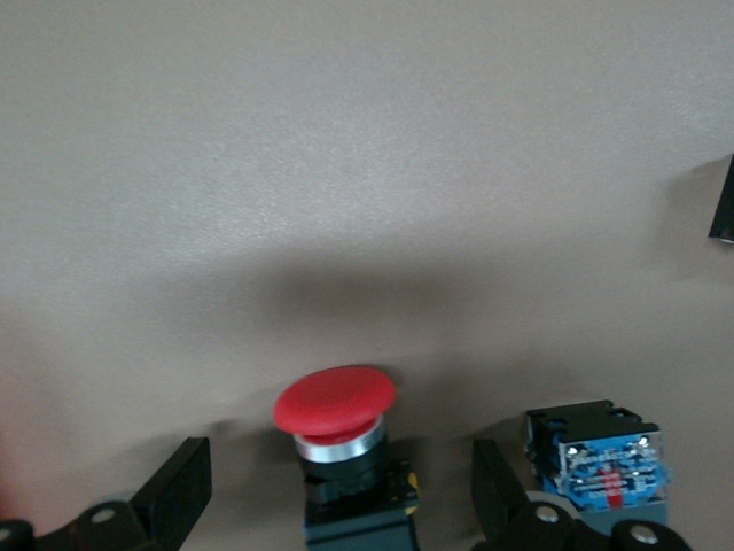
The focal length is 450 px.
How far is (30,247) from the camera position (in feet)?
0.495

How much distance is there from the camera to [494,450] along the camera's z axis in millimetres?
138

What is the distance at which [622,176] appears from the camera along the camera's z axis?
6.27 inches

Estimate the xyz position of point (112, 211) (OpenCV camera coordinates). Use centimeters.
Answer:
(-8.8, -2.3, 15.1)

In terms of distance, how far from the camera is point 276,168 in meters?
0.152

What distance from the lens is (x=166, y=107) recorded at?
148 millimetres

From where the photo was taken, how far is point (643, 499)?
0.456 feet

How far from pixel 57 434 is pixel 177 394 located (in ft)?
0.150

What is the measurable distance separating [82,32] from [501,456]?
18.9 cm

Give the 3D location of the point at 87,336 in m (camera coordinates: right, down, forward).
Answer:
(-0.100, 0.020, 0.156)

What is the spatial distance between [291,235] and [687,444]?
0.570 feet

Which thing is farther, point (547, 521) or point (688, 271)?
point (688, 271)

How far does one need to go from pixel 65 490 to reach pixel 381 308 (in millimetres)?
134

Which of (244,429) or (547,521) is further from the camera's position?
(244,429)

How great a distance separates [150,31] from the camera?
144 mm

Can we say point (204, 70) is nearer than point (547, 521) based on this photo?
No

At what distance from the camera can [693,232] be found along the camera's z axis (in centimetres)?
16.3
